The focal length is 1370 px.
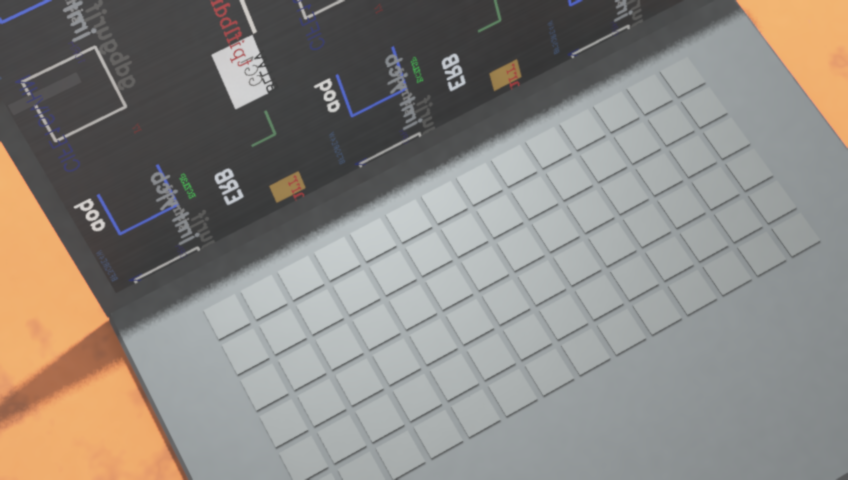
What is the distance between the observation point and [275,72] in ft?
1.95

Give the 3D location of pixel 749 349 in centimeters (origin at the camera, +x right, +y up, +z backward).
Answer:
(14.6, -4.9, -61.6)

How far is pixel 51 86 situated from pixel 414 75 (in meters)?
0.16

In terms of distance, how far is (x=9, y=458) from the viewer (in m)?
0.62

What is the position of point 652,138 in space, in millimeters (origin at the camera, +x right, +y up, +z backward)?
(109, 48, -655)

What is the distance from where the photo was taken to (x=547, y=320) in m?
0.62

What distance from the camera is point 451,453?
60.2cm

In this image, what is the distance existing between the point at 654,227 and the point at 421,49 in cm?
13.6

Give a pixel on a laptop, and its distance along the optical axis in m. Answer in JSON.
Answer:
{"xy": [448, 232], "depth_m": 0.639}

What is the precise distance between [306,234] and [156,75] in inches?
4.42

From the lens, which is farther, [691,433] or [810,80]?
[810,80]

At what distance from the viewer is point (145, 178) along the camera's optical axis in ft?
1.95

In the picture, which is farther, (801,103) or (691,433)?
(801,103)

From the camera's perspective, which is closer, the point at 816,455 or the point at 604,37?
the point at 816,455

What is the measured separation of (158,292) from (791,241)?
0.960 ft

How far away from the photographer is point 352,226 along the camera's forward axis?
0.64 m

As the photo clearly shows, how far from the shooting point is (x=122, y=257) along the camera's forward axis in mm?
614

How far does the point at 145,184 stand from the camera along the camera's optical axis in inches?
23.52
